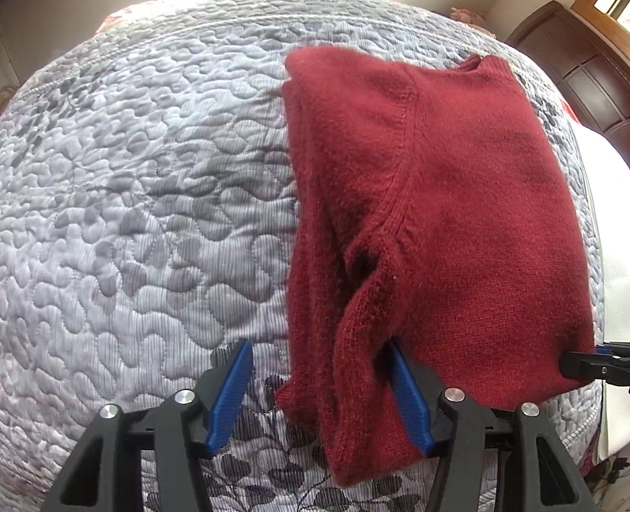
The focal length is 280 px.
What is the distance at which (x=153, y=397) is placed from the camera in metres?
0.123

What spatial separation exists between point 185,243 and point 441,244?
0.146 metres

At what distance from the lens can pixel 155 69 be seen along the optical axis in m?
0.206

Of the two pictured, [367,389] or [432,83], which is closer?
[367,389]

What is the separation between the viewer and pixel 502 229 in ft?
0.443

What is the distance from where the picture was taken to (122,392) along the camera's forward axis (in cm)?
11.9

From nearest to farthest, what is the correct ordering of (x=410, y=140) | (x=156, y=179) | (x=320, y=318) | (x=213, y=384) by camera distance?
(x=213, y=384), (x=320, y=318), (x=410, y=140), (x=156, y=179)

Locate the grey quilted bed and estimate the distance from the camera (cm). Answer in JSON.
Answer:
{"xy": [116, 235], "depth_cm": 15.1}

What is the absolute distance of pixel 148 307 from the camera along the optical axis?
0.139 meters

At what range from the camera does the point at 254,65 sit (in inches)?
8.26

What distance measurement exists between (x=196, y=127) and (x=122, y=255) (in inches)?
4.42

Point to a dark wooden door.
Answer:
(587, 78)

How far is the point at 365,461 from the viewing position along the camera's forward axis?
0.094 m

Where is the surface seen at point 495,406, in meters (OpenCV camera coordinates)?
(0.098, 0.079, 0.108)

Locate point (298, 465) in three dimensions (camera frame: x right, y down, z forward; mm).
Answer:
(-10, 122, 127)

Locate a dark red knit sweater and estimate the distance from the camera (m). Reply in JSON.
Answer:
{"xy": [453, 199], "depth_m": 0.139}

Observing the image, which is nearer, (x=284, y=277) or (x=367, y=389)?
(x=367, y=389)

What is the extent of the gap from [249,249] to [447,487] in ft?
0.494

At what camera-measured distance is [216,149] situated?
0.180 meters

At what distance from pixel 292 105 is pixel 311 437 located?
0.215m
